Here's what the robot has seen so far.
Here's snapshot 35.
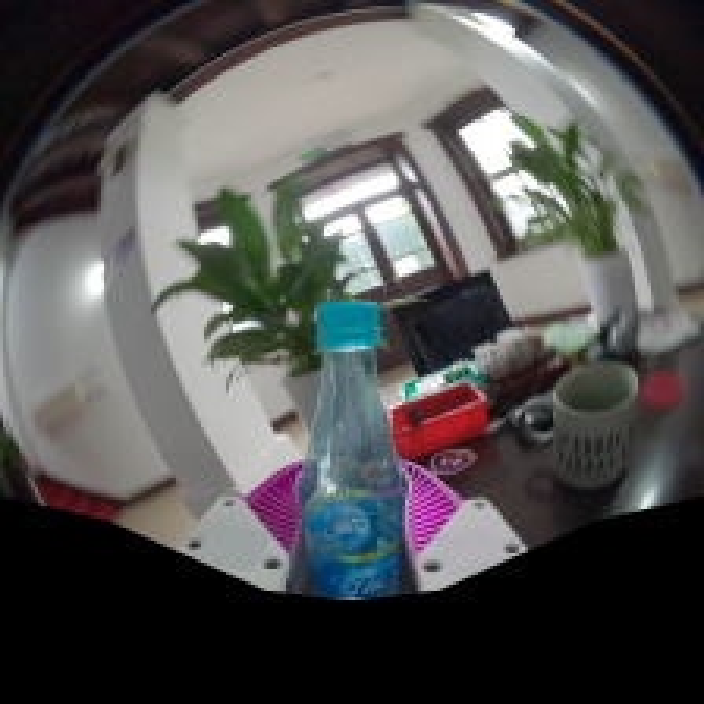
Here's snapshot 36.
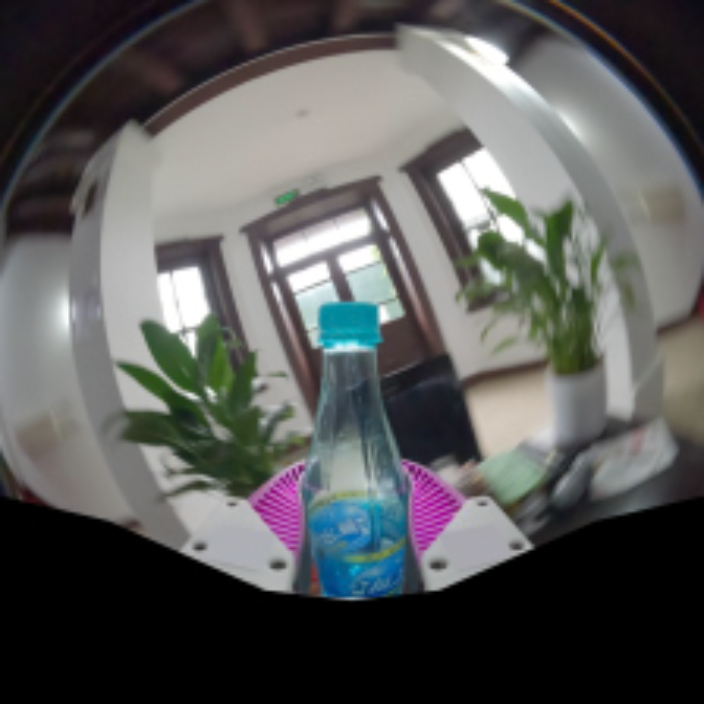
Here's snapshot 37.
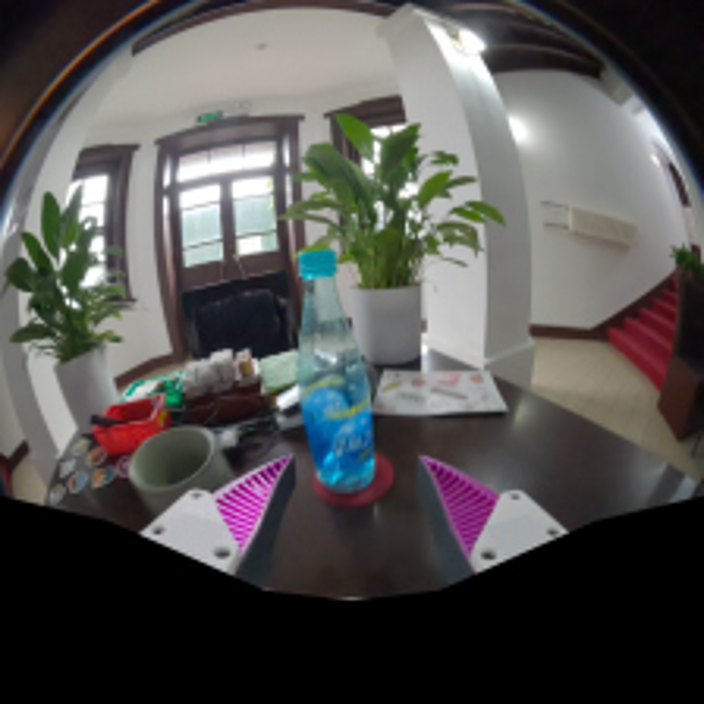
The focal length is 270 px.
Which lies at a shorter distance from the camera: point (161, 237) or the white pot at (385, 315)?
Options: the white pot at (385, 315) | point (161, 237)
the white pot at (385, 315)
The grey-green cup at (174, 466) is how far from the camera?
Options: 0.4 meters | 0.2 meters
0.2 meters
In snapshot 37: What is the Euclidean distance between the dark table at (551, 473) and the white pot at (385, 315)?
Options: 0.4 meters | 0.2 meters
0.4 meters
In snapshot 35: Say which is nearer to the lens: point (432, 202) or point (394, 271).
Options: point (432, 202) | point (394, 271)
point (432, 202)
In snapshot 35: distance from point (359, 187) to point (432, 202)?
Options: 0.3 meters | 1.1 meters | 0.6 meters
1.1 meters
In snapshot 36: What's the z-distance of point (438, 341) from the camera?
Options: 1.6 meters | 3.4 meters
3.4 meters
